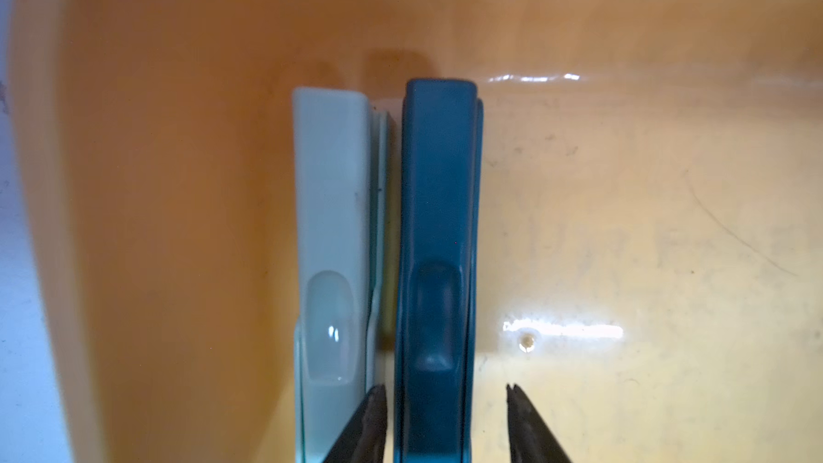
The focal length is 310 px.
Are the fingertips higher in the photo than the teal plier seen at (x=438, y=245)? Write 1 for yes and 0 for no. 0.
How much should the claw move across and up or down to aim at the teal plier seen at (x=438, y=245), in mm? Left by 1 millimeter, then up by 44 millimeters.
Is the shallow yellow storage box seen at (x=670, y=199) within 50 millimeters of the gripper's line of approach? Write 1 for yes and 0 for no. 0
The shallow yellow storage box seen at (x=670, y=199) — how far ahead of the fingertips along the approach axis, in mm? 52 millimeters.
